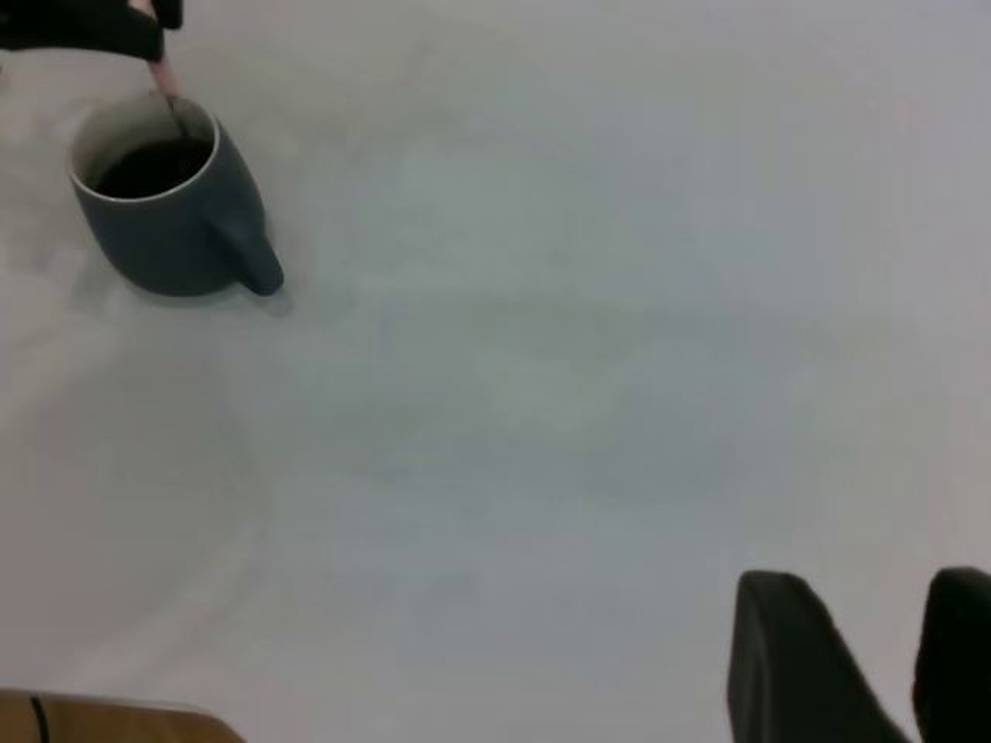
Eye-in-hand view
Q1. Hey, how wide's the handle at (245,251) (cm)?
A1. 2.7

Q2. The cup at (188,240) width (cm)?
A2. 9.4

Q3. Guess how far the cup at (188,240) is from the lens. Use cm.
A3. 53.9

